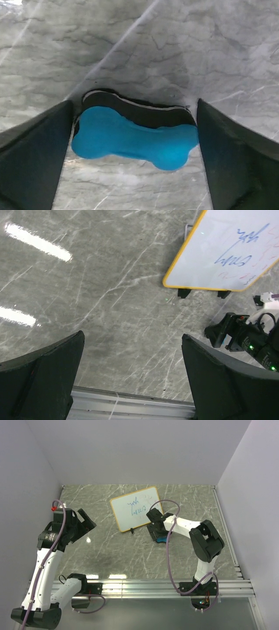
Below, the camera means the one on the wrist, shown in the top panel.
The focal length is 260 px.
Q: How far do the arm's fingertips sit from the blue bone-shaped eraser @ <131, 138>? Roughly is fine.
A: The blue bone-shaped eraser @ <131, 138> is 2 cm away.
